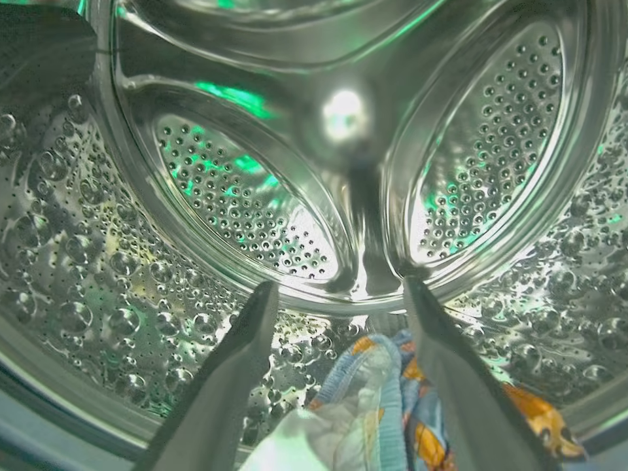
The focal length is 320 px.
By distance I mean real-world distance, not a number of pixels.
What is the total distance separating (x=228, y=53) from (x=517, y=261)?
1.238ft

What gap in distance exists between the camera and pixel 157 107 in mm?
383

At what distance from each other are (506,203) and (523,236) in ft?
0.137

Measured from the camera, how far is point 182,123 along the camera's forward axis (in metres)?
0.392

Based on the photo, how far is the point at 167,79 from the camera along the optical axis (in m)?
0.365

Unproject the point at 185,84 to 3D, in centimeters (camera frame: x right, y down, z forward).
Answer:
(-14.0, -16.5, 36.5)

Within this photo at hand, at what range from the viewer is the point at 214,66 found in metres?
0.349

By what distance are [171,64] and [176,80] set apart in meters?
0.016

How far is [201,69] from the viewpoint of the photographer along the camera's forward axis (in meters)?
0.353

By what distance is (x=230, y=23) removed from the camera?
32.1 cm

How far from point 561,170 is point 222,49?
363 millimetres

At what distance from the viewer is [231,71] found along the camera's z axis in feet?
1.143

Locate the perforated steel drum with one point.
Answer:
(78, 261)

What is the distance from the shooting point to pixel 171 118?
0.389 metres

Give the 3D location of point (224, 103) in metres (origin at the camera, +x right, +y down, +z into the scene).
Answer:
(-0.098, -0.145, 0.366)
